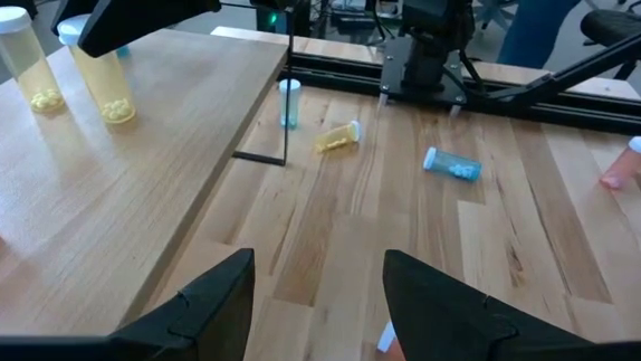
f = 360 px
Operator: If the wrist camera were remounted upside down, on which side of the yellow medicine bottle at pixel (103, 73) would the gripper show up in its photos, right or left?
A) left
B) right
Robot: A
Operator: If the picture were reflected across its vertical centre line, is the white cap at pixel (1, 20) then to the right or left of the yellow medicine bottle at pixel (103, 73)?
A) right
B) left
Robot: A
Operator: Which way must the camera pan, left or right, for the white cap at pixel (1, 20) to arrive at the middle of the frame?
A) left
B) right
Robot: A
